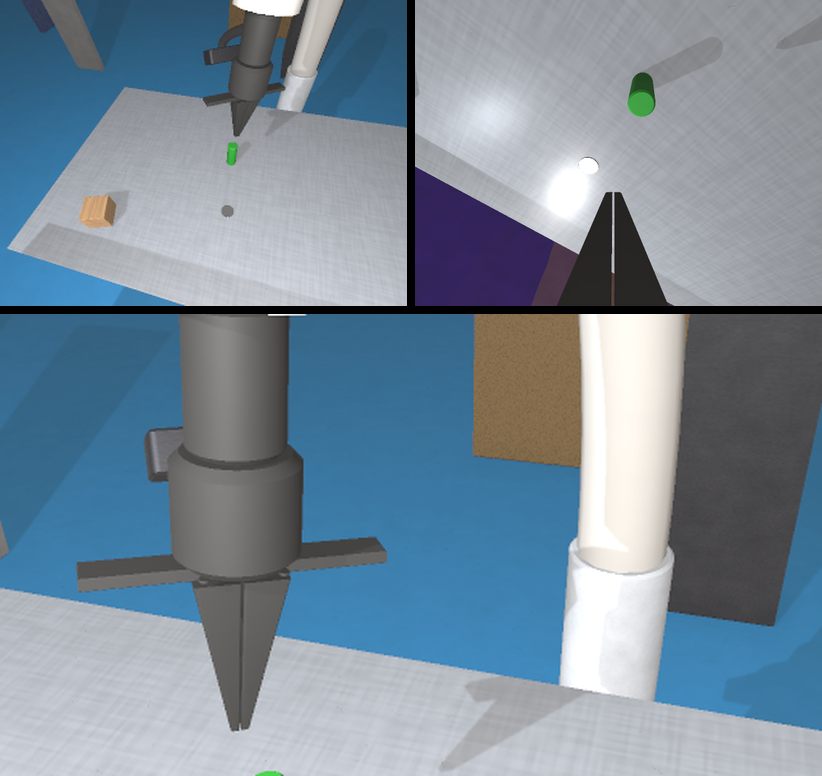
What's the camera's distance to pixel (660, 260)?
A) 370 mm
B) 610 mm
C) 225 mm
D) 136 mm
A
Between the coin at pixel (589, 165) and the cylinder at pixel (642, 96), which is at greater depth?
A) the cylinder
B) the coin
B
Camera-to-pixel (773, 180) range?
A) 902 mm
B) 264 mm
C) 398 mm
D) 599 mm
B
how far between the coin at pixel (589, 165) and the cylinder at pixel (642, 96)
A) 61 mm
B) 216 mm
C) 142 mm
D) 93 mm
C
